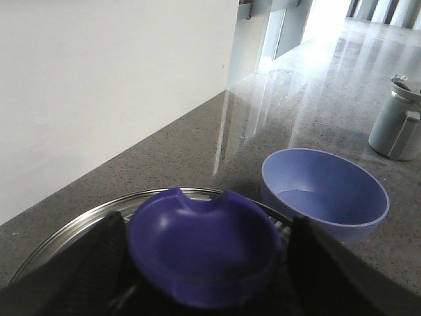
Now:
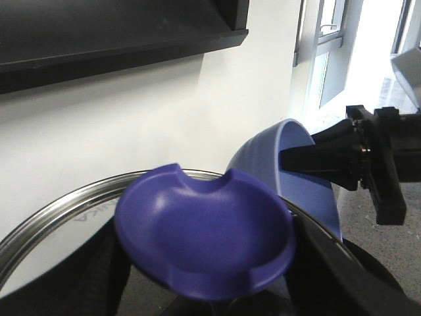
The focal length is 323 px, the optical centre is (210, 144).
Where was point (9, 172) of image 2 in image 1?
out of view
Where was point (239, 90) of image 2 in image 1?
[166, 11]
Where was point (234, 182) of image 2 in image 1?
moved
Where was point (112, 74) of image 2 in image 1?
out of view
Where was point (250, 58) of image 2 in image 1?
out of view
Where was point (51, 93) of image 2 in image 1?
out of view
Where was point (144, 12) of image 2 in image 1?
out of view
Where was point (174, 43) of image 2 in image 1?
out of view
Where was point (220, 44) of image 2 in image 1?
out of view
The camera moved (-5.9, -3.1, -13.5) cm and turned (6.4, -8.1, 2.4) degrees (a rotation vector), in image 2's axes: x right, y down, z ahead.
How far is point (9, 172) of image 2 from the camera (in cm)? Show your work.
Same point in image 1: out of view, so can't triangulate
Estimated depth ≈ 31.1 cm
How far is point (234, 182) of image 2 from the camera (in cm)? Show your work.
Same point in image 1: it moved, so can't triangulate
Estimated depth ≈ 12.4 cm
